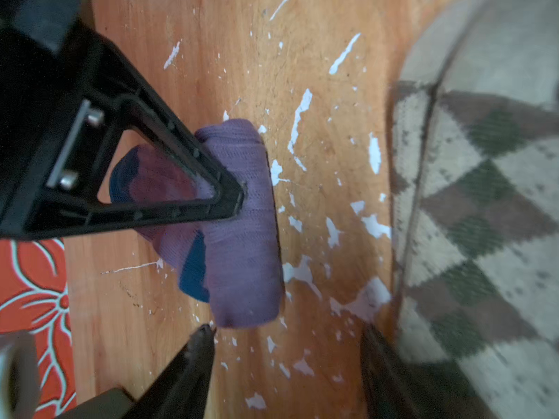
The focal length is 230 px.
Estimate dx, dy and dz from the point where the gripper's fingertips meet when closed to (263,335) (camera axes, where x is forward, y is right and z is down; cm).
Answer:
(5.8, -1.1, 2.7)

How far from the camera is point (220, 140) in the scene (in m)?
0.124

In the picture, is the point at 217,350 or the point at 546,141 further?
the point at 217,350

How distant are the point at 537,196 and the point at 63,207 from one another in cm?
14.6

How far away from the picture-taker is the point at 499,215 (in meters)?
0.074

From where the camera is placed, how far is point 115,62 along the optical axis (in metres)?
0.081

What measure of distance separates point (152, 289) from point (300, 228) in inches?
7.60

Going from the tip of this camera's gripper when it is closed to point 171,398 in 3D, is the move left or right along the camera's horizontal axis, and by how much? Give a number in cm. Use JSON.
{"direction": "left", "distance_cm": 2.8}

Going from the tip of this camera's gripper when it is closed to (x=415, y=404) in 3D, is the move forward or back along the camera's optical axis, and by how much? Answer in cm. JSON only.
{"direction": "back", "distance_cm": 3.6}

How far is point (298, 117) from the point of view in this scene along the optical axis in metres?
0.126

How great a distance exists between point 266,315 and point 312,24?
0.140 m

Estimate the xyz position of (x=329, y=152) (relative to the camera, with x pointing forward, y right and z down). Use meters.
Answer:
(0.116, 0.025, -0.027)

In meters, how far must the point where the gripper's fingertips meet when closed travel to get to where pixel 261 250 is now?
0.041

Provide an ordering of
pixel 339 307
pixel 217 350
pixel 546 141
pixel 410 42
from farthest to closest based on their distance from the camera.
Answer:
pixel 217 350 → pixel 339 307 → pixel 410 42 → pixel 546 141

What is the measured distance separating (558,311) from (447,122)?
60mm

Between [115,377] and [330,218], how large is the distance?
384 mm

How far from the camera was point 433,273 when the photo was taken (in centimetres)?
8.4

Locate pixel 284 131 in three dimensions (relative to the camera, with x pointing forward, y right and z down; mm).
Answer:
(132, 3, -42)

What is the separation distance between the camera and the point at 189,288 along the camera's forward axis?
0.164 metres

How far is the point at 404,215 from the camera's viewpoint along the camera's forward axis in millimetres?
93

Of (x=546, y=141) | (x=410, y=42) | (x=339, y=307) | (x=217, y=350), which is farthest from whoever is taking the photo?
(x=217, y=350)

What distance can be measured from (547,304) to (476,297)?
16mm

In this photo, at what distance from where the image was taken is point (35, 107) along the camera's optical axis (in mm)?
70

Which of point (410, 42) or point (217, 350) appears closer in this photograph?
point (410, 42)

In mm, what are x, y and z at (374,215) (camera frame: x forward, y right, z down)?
(106, 43, 3)

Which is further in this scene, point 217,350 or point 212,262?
point 217,350

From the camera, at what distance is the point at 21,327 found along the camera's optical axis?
0.426 m
